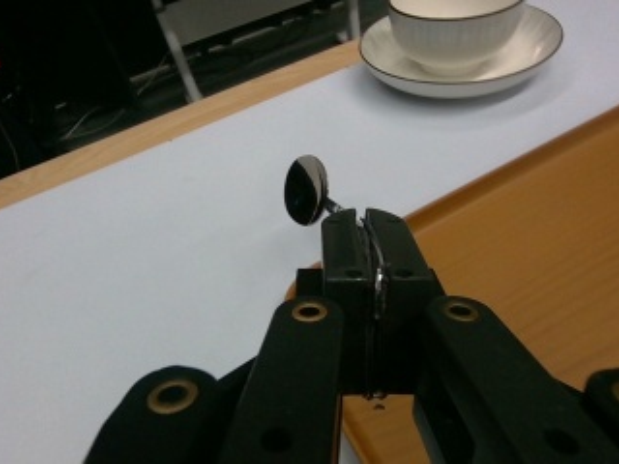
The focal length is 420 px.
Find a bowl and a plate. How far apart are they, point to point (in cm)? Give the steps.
Bowl: at (449, 33), depth ≈ 33.2 cm
Plate: at (521, 57), depth ≈ 38.2 cm
Difference across the image ≈ 8.1 cm
Depth difference = 38.2 - 33.2 = 5.0 cm
Total distance = √(difference across the image² + depth difference²) = √(8.1² + 5.0²) = 9.5 cm
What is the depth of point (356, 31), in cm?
181.0
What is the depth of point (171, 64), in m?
2.001
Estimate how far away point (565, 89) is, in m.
0.360
